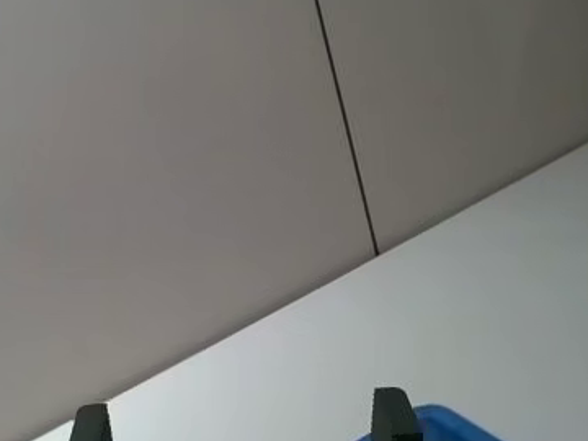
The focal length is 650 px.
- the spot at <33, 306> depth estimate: 0.483 m.
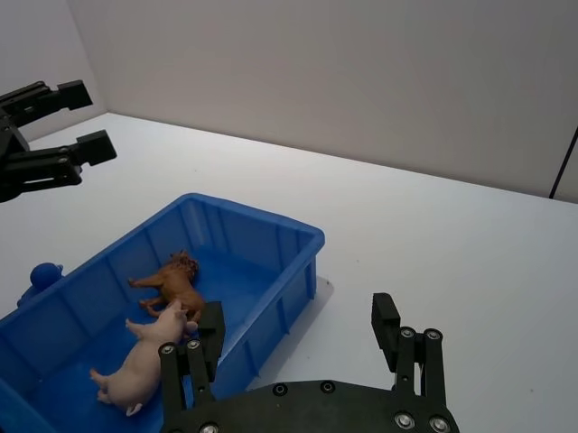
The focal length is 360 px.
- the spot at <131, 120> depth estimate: 0.825 m.
